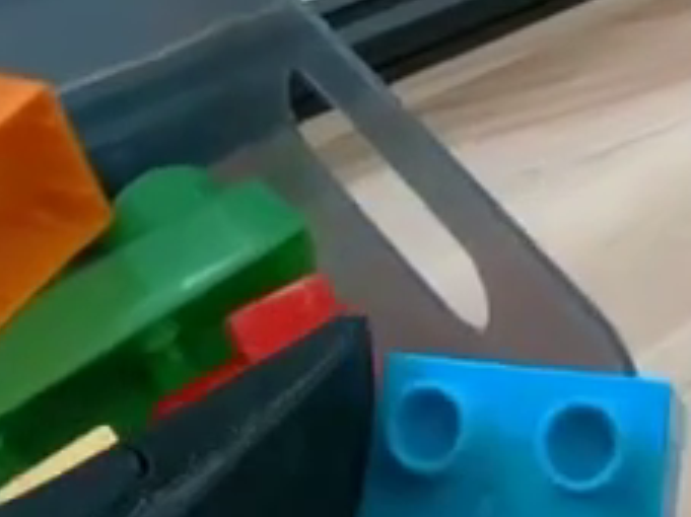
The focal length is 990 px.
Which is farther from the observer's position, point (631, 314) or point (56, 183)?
point (631, 314)

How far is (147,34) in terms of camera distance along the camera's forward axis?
0.627ft

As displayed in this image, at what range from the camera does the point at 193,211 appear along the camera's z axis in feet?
0.646

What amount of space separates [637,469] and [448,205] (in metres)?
0.064

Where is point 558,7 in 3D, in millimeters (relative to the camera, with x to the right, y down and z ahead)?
(60, -71, 272)

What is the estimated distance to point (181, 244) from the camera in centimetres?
19.1

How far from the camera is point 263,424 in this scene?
82 mm

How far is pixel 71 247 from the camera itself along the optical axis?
190mm

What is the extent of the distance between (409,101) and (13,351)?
116mm

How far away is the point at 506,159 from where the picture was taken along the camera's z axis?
24.4 centimetres

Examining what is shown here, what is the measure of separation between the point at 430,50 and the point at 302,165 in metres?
0.048

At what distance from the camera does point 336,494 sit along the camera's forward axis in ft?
0.311

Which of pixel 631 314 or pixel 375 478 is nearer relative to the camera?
pixel 375 478

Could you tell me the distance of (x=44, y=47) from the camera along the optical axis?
18.7cm

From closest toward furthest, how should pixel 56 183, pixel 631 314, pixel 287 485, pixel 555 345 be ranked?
1. pixel 287 485
2. pixel 555 345
3. pixel 56 183
4. pixel 631 314

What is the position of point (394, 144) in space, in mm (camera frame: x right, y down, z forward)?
(8, -17, 150)

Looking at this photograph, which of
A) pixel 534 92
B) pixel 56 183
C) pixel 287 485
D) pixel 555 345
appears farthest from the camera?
pixel 534 92

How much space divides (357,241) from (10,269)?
2.94 inches

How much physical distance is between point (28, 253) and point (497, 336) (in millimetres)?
85

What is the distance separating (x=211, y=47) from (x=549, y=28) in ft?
0.388

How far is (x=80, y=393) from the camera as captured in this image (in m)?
0.183

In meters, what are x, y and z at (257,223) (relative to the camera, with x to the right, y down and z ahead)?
(-0.015, -0.007, 0.191)

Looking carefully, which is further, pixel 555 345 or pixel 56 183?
pixel 56 183
